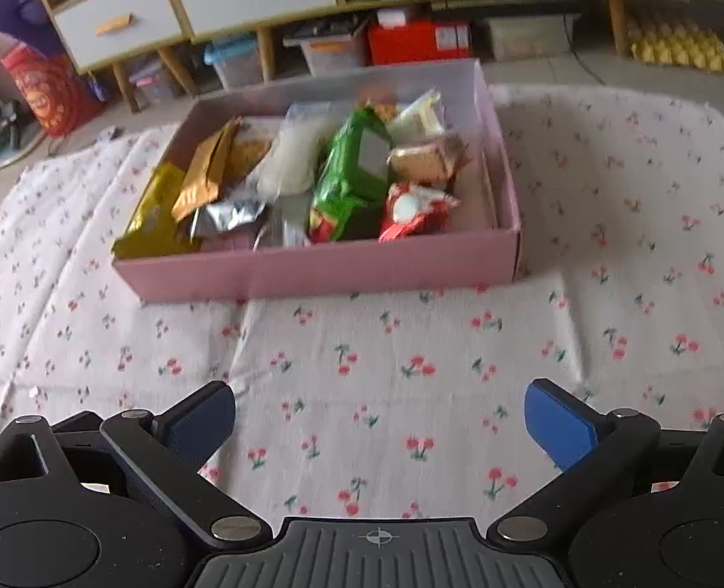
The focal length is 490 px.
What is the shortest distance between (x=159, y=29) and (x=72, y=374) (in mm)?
1012

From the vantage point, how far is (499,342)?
0.253m

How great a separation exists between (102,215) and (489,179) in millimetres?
330

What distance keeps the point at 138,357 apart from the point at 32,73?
1360 millimetres

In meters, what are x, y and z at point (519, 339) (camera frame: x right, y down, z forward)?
(0.084, 0.025, 0.251)

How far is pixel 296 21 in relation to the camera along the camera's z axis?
99.5 centimetres

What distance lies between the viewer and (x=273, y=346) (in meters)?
0.279

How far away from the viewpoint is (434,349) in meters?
0.259

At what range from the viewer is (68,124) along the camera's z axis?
1251 millimetres

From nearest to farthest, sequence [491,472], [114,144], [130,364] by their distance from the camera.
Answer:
[491,472]
[130,364]
[114,144]

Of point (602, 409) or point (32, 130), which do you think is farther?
point (32, 130)

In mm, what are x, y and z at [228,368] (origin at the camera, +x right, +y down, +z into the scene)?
(-78, 43, 275)

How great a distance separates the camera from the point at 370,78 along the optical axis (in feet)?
1.211

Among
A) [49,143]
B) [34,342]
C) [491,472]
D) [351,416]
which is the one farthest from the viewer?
[49,143]

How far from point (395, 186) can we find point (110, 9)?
1.106m

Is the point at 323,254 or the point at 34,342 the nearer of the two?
the point at 323,254

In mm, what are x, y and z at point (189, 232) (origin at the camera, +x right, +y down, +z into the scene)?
(-114, -40, 308)

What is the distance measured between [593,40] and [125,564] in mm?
1271

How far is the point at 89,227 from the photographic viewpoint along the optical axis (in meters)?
0.389

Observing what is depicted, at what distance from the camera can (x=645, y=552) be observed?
47 mm

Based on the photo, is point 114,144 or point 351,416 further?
point 114,144

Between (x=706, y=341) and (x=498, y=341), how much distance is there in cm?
12.1

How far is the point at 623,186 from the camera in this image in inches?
11.79
